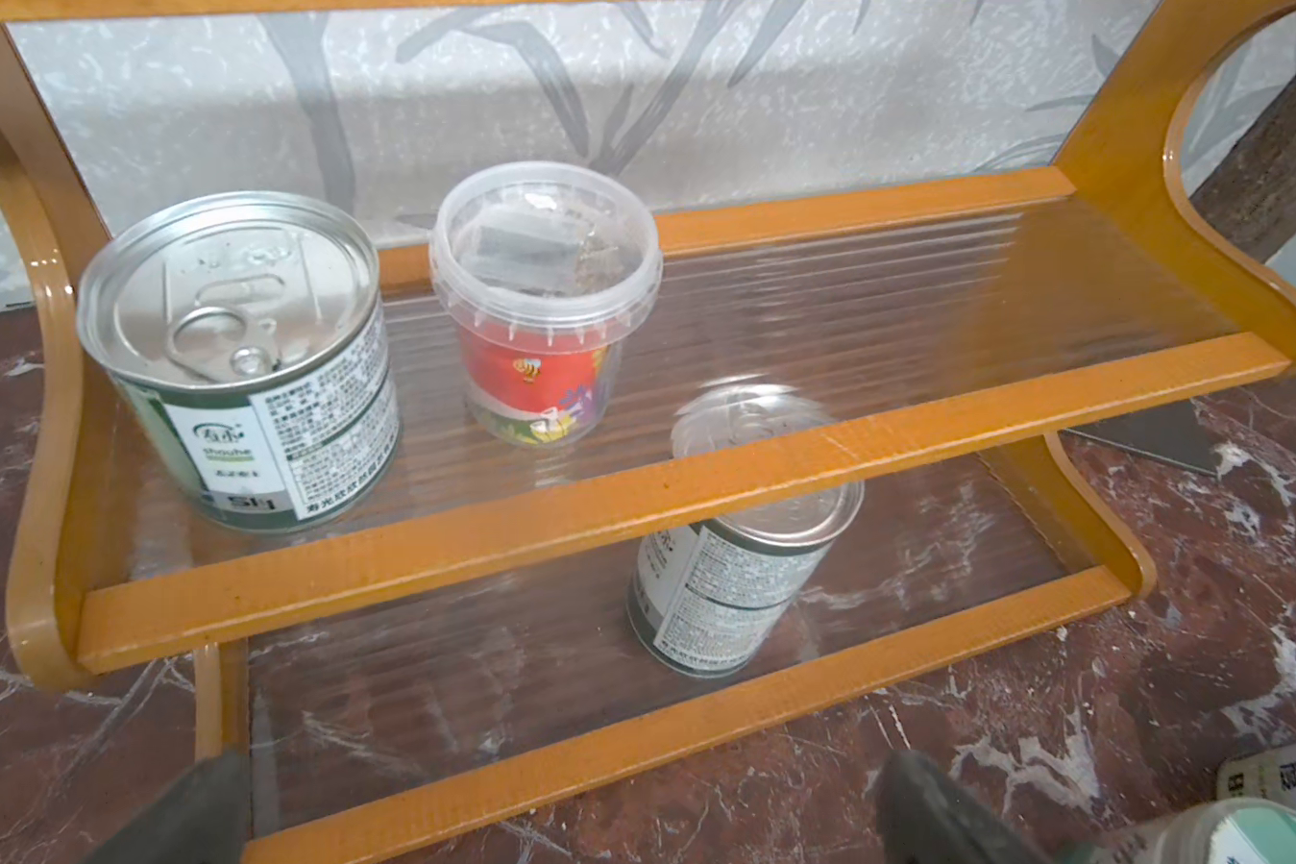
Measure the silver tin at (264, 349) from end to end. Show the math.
Actual size ≈ 7.1 cm
Edge pixels: (145, 431), (378, 272)
Size in the image = √((378 − 145)² + (431 − 272)²) = 282 px
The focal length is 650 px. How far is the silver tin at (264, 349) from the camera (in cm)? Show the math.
Distance from the camera = focal length × actual size ÷ size in the image = 650 × 7.1 ÷ 282 = 16.4 cm
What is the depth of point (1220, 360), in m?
0.280
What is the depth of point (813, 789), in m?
0.311
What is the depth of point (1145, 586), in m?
0.358
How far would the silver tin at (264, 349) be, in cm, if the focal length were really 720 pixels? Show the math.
Distance from the camera = focal length × actual size ÷ size in the image = 720 × 7.1 ÷ 282 = 18.1 cm
